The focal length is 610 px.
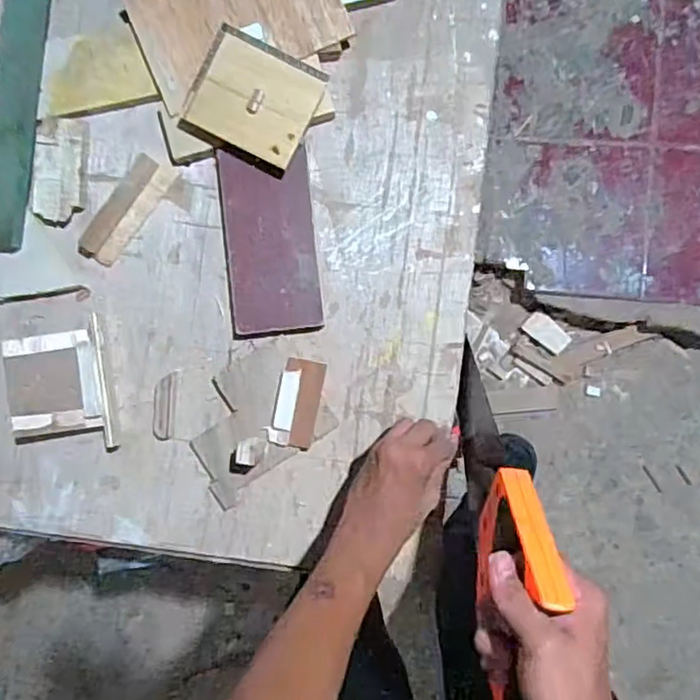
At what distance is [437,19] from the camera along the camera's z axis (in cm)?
64.5

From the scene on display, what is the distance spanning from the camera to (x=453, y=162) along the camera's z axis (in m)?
0.639

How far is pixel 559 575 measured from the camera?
0.390 meters

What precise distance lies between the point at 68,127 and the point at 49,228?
0.355ft

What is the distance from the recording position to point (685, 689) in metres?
1.272

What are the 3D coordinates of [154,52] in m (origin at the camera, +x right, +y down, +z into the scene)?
(-0.203, -0.309, 0.638)

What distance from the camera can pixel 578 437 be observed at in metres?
1.307

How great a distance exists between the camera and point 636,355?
128.0 cm

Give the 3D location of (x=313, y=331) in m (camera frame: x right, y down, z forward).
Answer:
(-0.037, -0.019, 0.637)

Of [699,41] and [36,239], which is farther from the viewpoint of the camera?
[699,41]

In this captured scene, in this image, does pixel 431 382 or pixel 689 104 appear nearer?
pixel 431 382

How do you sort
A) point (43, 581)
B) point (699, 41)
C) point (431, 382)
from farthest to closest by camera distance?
point (43, 581) → point (699, 41) → point (431, 382)

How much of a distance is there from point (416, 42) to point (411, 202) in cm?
16.8

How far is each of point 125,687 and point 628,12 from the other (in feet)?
5.958

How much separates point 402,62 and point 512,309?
0.742m

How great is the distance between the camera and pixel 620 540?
1.288 metres

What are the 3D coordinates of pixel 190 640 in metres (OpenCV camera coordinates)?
(-0.363, 0.662, 1.401)

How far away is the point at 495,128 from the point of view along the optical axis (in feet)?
4.061

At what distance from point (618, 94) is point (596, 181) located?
7.25 inches

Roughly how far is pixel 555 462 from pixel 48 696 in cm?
130.2

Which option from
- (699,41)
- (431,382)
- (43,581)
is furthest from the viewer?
(43,581)

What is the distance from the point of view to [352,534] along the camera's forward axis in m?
0.523
